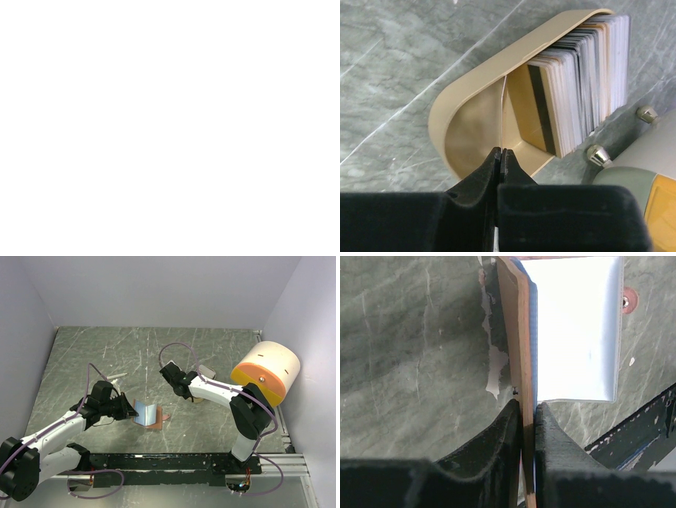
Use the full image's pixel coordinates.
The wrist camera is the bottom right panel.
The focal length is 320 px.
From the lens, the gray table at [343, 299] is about 15.2 centimetres away.
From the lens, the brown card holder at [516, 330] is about 11.9 centimetres away.
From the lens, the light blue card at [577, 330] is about 18.1 centimetres away.
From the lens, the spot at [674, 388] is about 42.5 centimetres away.
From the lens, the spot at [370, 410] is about 17.8 centimetres away.
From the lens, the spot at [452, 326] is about 18.8 centimetres away.
